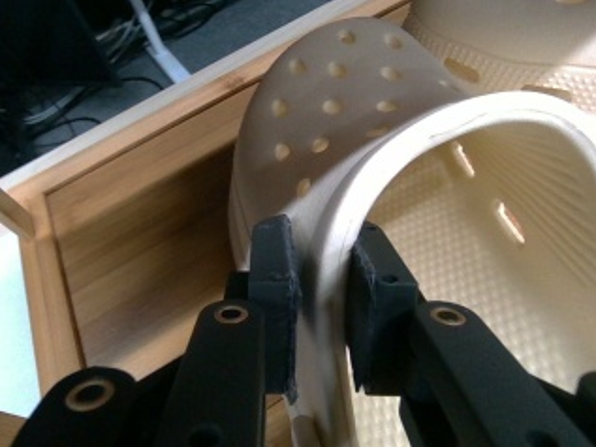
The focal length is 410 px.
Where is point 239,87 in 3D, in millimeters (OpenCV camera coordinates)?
(-40, -94, 278)

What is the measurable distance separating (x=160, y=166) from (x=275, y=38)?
15.1 centimetres

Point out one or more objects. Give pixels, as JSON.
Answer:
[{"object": "beige clog shoe", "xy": [322, 271]}]

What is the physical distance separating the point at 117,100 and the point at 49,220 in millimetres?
1573

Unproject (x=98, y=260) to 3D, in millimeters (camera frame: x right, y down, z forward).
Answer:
(-106, 20, 212)

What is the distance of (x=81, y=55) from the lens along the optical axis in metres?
1.37

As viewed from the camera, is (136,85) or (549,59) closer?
(549,59)

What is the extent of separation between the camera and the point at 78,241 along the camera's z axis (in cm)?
22.2

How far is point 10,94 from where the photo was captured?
153.9 centimetres

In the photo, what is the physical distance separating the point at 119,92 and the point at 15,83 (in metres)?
0.39

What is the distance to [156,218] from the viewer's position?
221 mm

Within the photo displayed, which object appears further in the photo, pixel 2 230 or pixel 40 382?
pixel 2 230

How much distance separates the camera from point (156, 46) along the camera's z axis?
1746 mm

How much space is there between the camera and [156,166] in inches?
9.68

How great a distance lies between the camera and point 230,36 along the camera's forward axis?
1.81 metres

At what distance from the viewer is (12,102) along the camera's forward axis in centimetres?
154.9

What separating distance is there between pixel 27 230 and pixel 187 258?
0.337ft

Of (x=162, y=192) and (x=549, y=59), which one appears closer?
(x=549, y=59)
